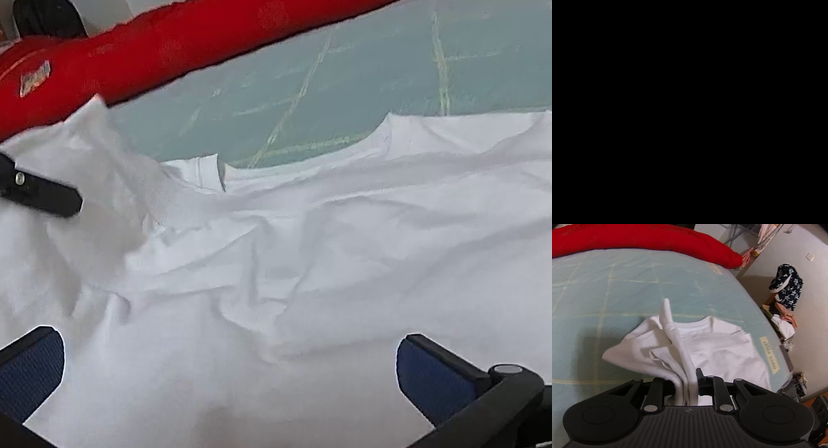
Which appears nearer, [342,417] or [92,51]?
[342,417]

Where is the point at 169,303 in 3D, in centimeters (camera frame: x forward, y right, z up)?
(30.5, -6.4, -4.8)

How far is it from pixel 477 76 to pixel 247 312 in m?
0.317

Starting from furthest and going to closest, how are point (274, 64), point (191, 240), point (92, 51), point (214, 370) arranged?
point (92, 51) > point (274, 64) > point (191, 240) > point (214, 370)

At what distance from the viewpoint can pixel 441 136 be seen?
35.1 cm

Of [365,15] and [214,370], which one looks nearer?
[214,370]

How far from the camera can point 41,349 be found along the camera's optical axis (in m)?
0.120

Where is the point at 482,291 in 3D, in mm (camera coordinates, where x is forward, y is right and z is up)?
(223, 95, -31)

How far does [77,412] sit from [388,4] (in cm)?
77.8

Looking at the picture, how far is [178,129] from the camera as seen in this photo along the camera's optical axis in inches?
24.73

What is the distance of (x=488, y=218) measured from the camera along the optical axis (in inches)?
10.19

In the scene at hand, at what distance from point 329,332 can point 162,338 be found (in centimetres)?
9.9

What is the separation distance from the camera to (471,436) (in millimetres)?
75

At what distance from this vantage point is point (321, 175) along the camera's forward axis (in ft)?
1.220

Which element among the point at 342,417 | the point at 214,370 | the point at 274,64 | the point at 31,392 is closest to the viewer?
the point at 31,392

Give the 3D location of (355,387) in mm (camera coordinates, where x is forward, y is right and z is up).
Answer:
(213, 35, -71)

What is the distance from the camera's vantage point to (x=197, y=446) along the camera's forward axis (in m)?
0.217

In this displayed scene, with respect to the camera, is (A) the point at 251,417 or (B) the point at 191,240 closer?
(A) the point at 251,417

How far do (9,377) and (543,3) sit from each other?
2.242 ft

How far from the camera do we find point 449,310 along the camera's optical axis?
0.735ft

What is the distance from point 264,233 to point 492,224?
0.472ft

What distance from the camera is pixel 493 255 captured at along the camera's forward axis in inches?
9.30

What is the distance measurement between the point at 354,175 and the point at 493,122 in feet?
0.351
